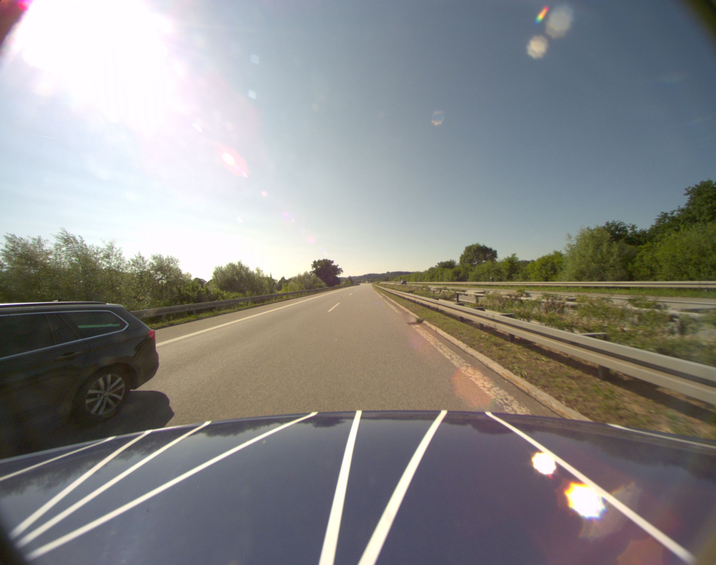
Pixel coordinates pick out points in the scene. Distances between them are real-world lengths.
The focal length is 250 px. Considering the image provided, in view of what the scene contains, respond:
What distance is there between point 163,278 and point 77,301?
6510 millimetres

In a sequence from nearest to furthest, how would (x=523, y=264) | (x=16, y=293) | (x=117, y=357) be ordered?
(x=117, y=357)
(x=16, y=293)
(x=523, y=264)

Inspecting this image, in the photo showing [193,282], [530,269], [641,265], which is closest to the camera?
[641,265]

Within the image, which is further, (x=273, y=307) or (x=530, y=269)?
(x=530, y=269)

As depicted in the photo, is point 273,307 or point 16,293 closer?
point 16,293

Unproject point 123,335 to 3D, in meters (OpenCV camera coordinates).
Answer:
(-3.17, 0.67, 3.37)

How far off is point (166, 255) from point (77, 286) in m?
8.47

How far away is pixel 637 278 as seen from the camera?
18.5 m

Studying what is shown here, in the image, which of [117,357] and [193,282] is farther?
[193,282]

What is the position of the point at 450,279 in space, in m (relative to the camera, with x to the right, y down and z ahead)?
(20.15, -1.18, 55.60)

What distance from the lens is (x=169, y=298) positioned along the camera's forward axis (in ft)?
61.0

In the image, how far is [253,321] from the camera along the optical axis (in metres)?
11.7

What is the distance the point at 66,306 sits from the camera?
11.5 meters

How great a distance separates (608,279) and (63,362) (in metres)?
26.4

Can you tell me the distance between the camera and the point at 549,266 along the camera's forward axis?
27.4m

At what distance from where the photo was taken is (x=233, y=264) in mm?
29666

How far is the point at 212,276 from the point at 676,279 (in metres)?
37.6

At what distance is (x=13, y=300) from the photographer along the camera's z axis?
10916mm

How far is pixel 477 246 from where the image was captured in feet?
237

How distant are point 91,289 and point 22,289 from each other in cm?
227

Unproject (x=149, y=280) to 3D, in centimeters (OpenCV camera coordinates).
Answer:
(-1548, -32, 1853)

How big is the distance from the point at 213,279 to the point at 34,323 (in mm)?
29135

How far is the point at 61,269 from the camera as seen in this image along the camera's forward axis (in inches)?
523
